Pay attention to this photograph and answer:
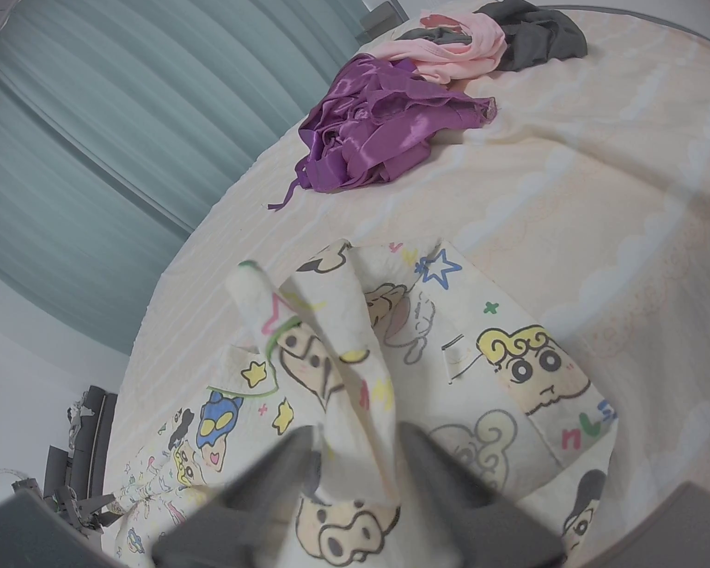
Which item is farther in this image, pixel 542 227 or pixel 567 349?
pixel 542 227

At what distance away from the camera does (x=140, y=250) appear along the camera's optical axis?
1.289 m

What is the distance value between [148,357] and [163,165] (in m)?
1.223

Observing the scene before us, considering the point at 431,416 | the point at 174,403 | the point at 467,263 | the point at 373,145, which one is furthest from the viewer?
the point at 174,403

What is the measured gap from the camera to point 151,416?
28.9cm

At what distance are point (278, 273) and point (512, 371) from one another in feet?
0.752

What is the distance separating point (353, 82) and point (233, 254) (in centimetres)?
33.1

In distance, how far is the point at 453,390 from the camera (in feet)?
0.322

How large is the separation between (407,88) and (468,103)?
0.056 m

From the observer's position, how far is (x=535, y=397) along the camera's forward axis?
75mm

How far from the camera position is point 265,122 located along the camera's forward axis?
118.0 cm

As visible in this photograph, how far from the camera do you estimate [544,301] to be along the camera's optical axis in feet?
0.315

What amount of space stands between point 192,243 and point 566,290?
1139 mm

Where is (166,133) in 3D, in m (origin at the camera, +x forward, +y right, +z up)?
(1.003, -1.045, 0.869)

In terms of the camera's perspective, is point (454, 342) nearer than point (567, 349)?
No

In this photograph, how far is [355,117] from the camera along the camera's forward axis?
0.255 metres

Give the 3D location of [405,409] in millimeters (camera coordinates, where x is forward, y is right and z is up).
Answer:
(107, 25, -61)

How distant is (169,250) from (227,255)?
141.3 centimetres

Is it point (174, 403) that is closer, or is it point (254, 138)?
point (174, 403)

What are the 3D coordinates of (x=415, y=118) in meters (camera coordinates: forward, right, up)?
(0.184, 0.053, 0.145)

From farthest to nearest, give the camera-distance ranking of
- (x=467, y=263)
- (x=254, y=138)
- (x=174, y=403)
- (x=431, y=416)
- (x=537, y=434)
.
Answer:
1. (x=254, y=138)
2. (x=174, y=403)
3. (x=467, y=263)
4. (x=431, y=416)
5. (x=537, y=434)

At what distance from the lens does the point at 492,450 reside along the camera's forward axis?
71mm

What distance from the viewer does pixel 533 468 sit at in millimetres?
60
